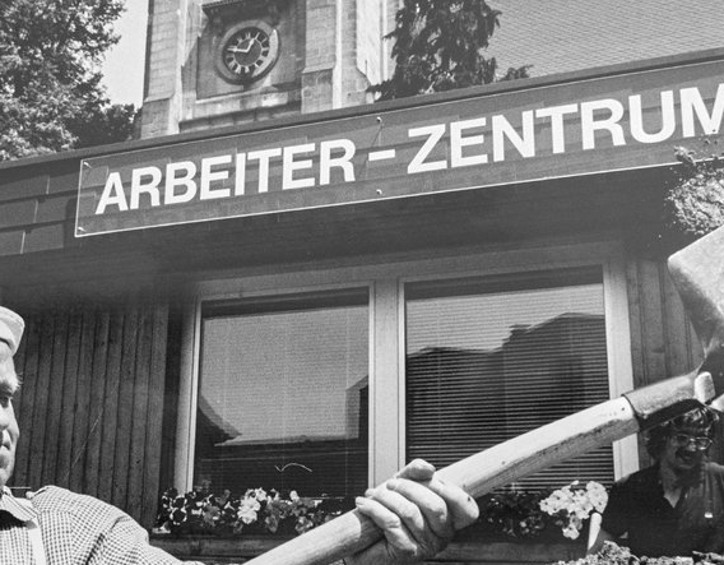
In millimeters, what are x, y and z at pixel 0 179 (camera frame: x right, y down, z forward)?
(-2343, -671, 5888)

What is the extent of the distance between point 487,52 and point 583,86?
68.0ft

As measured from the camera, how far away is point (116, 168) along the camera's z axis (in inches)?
220

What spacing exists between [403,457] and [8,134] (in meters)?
22.3

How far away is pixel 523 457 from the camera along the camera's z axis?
6.05ft

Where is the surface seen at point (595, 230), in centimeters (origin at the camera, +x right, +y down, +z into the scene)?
(129, -28, 531)

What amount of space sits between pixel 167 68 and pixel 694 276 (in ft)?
87.7

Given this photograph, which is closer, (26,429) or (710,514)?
(710,514)

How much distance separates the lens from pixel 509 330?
17.9 ft

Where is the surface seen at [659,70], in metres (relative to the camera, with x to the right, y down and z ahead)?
(1.47, -1.05, 4.82)

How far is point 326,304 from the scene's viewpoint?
580 centimetres

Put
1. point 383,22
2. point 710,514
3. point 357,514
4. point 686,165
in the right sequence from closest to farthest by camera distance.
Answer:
point 357,514 → point 710,514 → point 686,165 → point 383,22

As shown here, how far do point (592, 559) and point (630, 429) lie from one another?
0.52m

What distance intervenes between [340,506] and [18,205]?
109 inches

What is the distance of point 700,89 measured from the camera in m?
4.71

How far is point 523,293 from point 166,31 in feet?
81.7

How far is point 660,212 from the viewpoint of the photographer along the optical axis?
5.08m

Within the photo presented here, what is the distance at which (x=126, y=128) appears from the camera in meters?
28.3

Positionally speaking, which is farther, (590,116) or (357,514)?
(590,116)

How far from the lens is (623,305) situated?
17.3ft

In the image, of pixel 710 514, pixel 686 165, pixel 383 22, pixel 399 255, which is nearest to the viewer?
pixel 710 514

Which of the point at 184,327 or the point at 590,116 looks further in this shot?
the point at 184,327

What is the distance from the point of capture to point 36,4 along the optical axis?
27.5 meters
